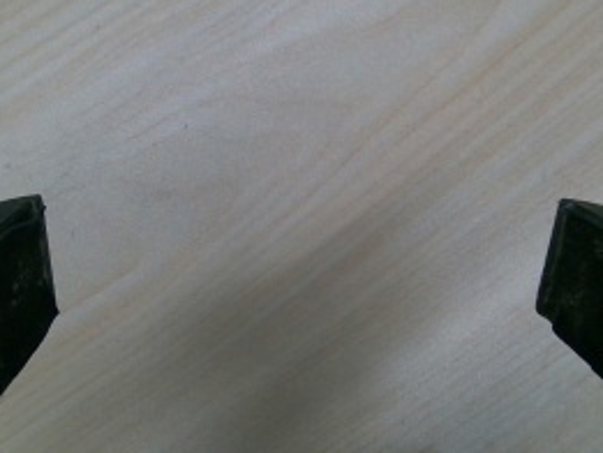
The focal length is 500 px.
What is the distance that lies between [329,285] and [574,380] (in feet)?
0.230

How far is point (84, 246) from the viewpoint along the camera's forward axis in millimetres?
136

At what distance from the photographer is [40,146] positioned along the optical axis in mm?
138

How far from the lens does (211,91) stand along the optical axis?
141mm

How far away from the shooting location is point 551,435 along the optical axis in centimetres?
13.9

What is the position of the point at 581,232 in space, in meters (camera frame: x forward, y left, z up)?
(0.085, -0.045, -0.001)

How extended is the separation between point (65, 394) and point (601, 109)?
0.169 meters

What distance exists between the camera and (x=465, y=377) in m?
0.139

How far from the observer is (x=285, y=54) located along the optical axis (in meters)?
0.143

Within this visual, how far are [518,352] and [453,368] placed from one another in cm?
1.8

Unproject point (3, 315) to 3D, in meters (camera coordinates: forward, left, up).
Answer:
(0.072, 0.045, -0.013)

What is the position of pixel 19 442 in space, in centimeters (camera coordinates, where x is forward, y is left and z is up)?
(13.2, 7.7, -5.9)

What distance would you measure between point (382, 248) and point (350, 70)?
0.051 metres

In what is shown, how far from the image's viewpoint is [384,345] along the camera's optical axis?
0.455 feet

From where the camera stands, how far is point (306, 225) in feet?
0.459

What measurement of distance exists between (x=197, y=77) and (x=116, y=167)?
1.36 inches

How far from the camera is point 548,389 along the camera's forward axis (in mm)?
140

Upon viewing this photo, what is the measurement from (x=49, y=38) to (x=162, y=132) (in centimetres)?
4.5
